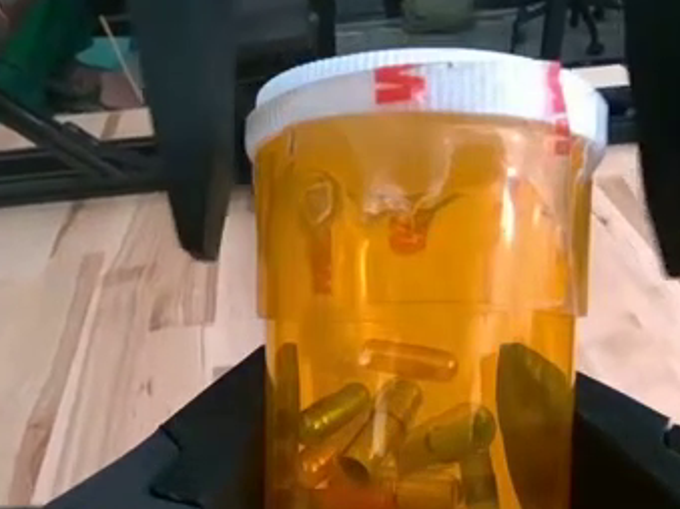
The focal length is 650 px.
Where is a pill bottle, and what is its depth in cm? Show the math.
Position in the image: (414, 337)
Opposite edges: (265, 332), (576, 332)
Apparent span = 576 − 265 = 311 px
Physical span ≈ 3.8 cm
Depth = focal length × physical span / apparent span = 650 × 3.8 / 311 = 7.9 cm
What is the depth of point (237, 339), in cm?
41.4
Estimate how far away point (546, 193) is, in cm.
7.4
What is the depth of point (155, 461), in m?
0.067
